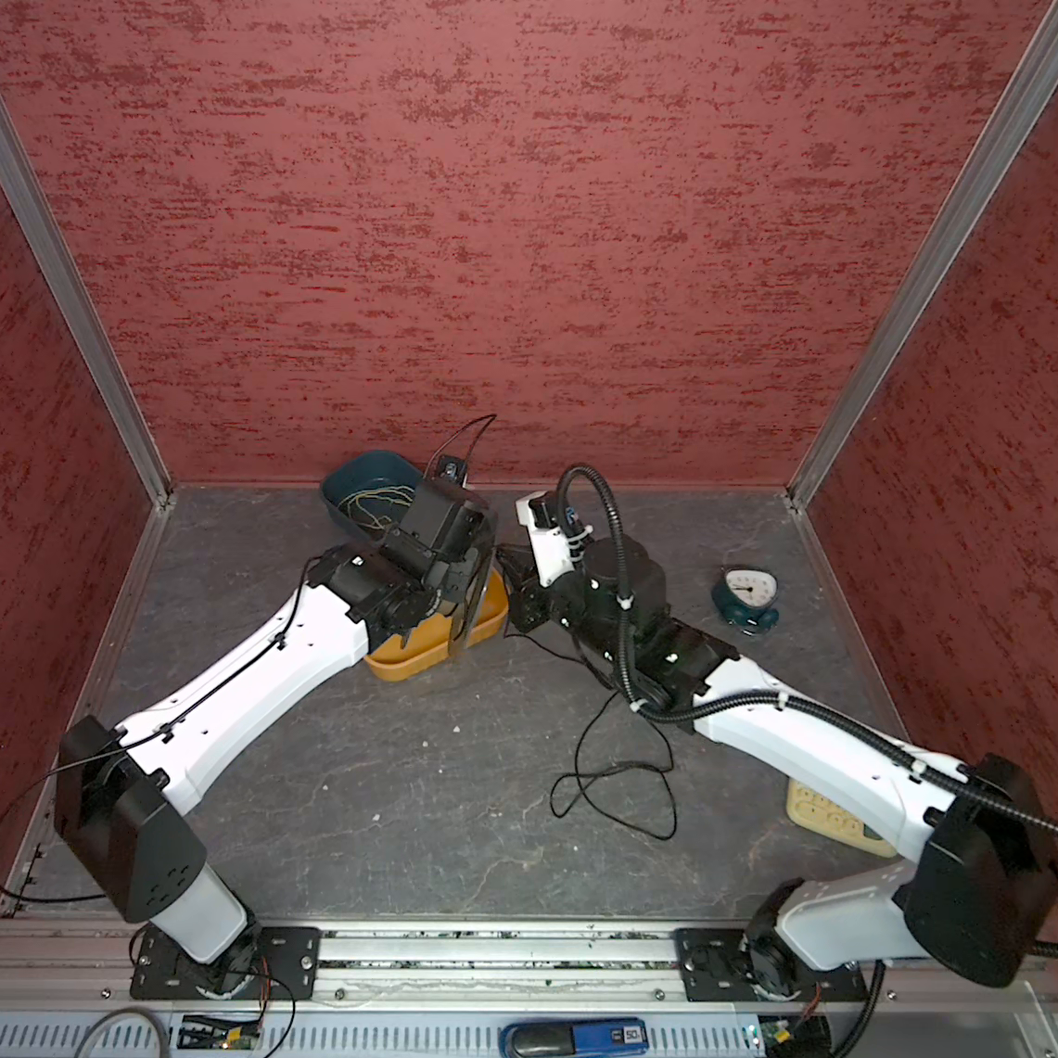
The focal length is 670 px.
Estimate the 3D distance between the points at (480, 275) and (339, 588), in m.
0.60
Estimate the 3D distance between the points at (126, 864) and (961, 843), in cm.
51.6
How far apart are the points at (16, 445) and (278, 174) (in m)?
0.49
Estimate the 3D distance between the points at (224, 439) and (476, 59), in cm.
71.7
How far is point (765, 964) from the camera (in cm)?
66.9
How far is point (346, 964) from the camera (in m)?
0.77
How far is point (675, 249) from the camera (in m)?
0.91
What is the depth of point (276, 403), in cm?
113.4
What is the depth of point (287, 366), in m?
1.07
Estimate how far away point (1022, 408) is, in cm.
79.5
